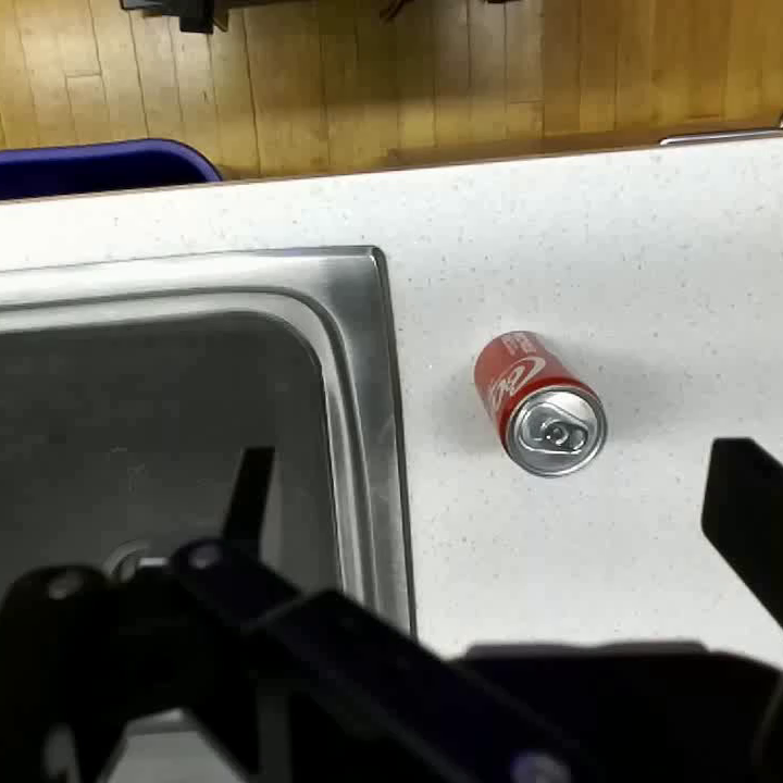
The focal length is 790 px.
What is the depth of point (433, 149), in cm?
132.5
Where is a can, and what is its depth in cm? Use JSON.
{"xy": [541, 404], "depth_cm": 41.6}
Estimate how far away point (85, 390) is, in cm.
65.4
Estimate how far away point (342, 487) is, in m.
0.55
